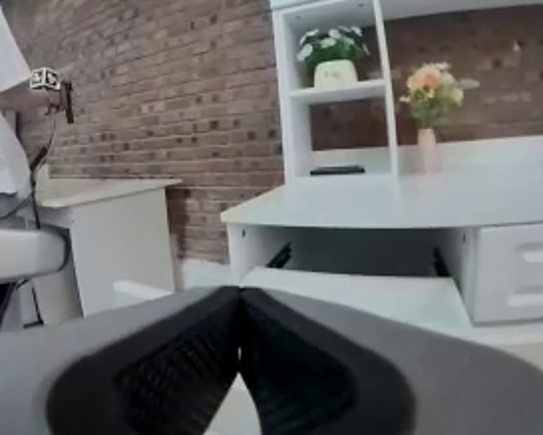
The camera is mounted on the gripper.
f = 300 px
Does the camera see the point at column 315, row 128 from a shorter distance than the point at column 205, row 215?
Yes
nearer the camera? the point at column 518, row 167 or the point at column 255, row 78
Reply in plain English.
Of the point at column 518, row 167 and the point at column 255, row 78, the one in front from the camera's view is the point at column 518, row 167.
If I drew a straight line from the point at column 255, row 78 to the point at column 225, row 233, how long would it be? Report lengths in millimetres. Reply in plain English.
The vector from the point at column 255, row 78 to the point at column 225, row 233 has a length of 668 mm.
